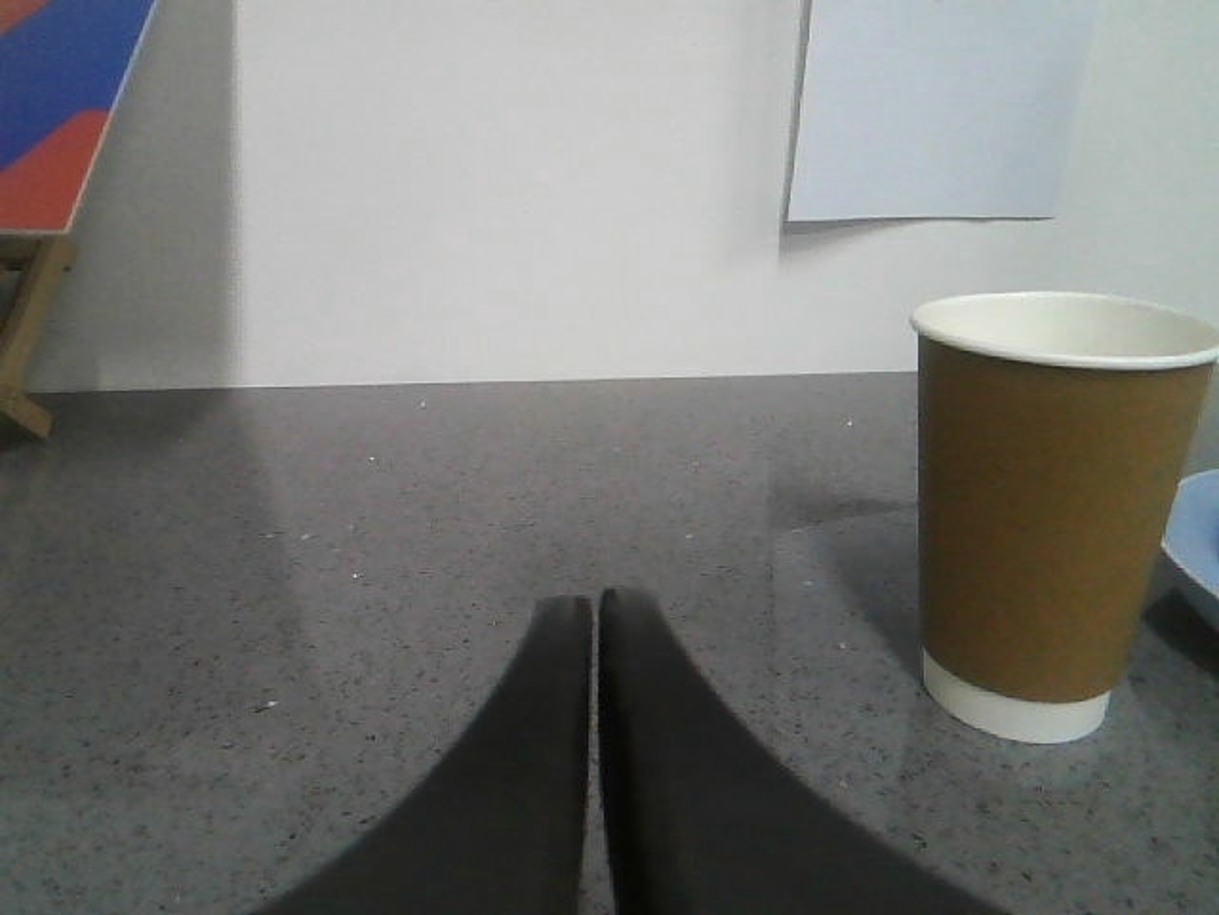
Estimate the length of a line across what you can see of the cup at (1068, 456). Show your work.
Actual size ~ 14.8 cm
Edge pixels: (1064, 293), (1076, 737)
Apparent size = sqrt((1076 - 1064)**2 + (737 - 293)**2) = 444 px
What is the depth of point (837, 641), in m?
0.36
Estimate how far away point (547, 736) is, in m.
0.08
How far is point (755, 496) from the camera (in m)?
0.49
